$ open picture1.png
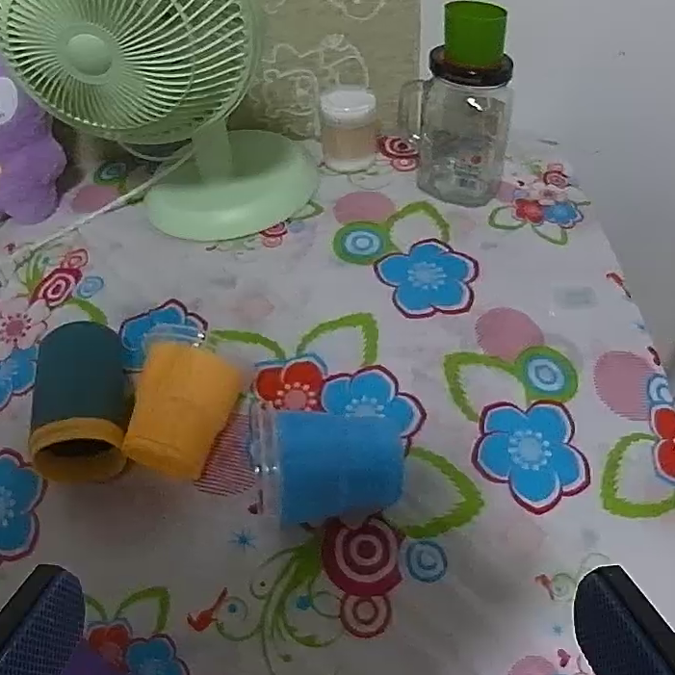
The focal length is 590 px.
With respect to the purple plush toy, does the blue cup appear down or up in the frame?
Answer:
down
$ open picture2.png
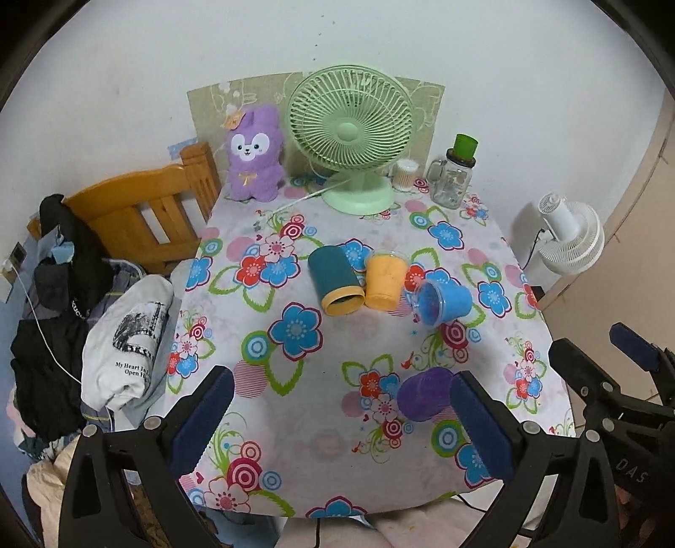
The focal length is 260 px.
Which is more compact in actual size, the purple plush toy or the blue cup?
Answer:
the blue cup
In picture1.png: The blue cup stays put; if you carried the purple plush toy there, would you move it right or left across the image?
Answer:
right
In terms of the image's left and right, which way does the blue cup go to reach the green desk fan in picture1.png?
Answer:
left
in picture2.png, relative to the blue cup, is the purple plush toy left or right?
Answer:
left
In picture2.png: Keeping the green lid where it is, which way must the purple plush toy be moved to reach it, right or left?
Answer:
right
